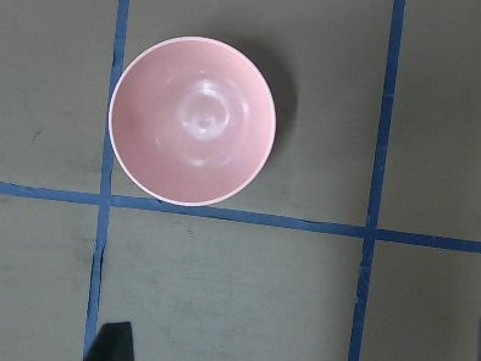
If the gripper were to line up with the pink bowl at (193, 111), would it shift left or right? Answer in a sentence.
From the hand's current position, the pink bowl at (193, 111) is to the left.
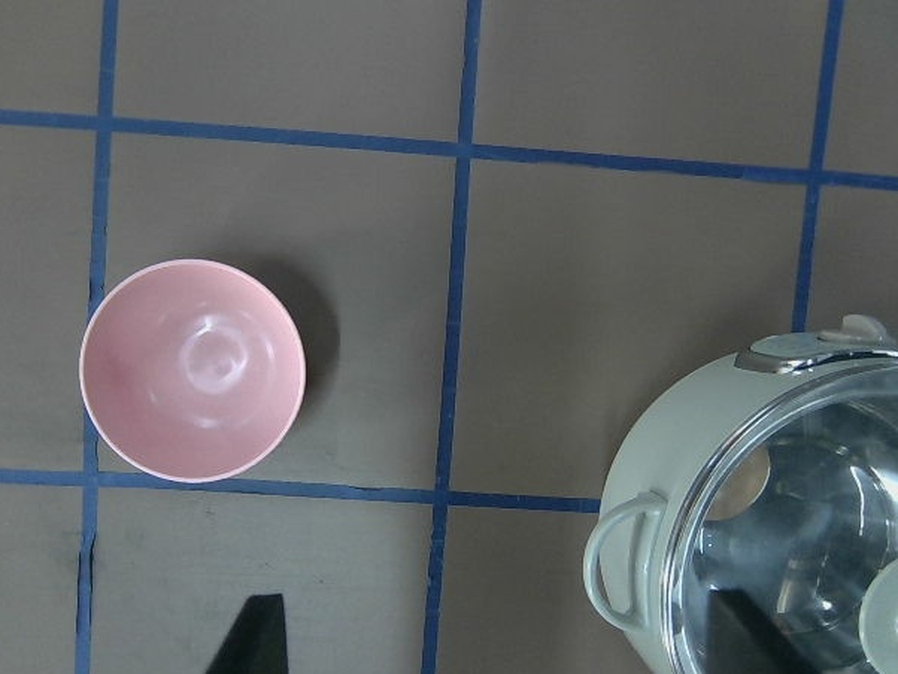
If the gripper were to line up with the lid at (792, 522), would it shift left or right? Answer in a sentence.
From the hand's current position, the lid at (792, 522) is to the right.
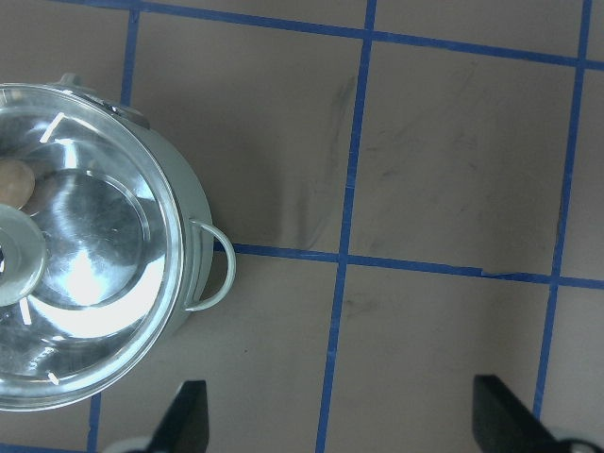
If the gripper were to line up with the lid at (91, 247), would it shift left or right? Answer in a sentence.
From the hand's current position, the lid at (91, 247) is to the left.
